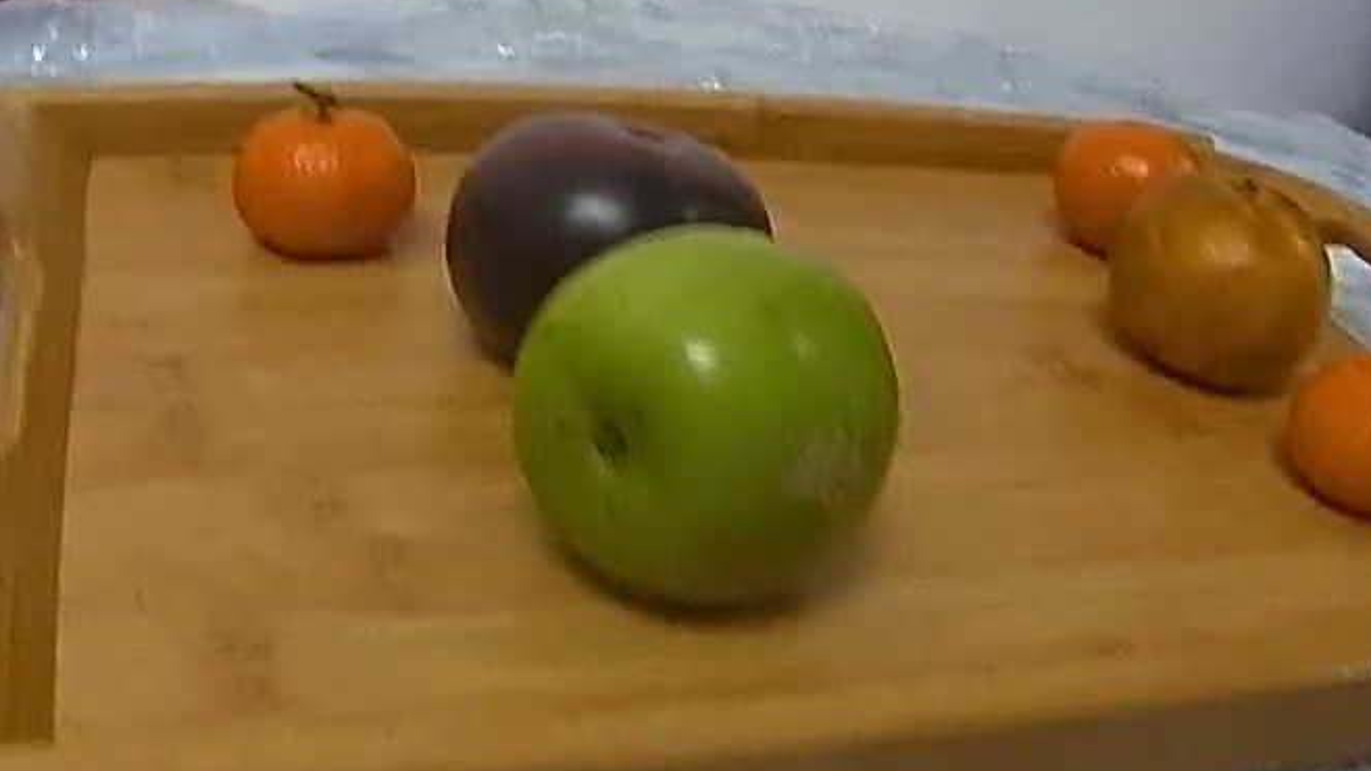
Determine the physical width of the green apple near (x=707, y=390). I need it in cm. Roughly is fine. 6 cm.
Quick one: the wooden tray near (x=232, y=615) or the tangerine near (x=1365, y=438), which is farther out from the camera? The tangerine.
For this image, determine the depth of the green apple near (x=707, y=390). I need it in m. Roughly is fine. 0.22 m.
